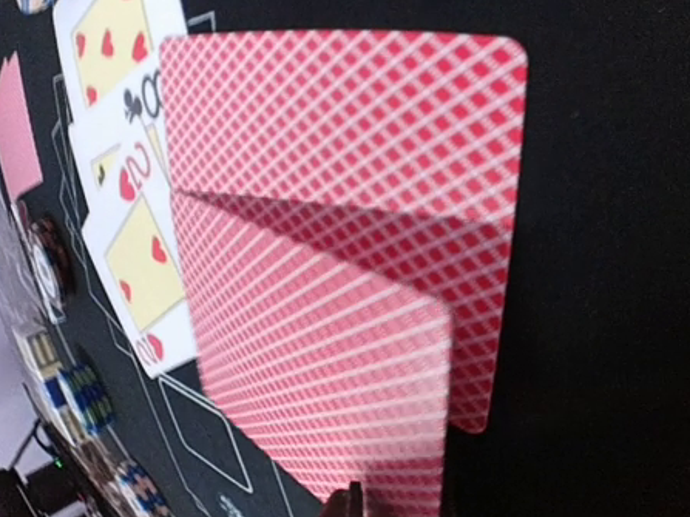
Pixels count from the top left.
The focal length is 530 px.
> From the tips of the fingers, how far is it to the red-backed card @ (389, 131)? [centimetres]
7.0
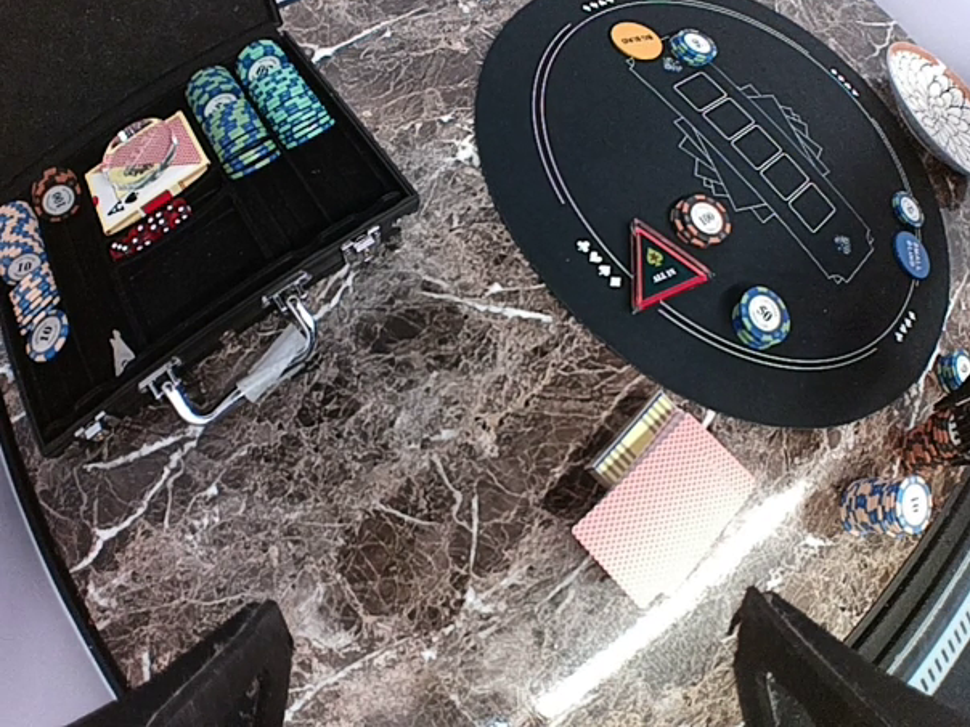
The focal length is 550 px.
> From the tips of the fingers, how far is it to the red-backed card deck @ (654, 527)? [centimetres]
21.7
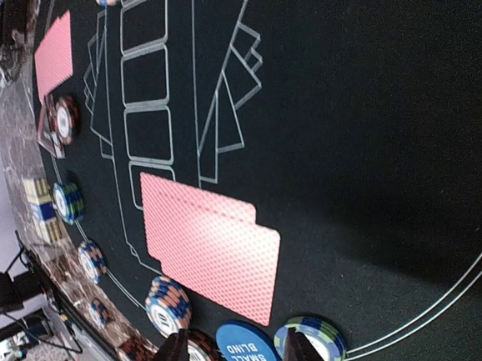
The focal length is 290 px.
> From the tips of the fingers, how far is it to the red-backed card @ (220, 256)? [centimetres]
7.0
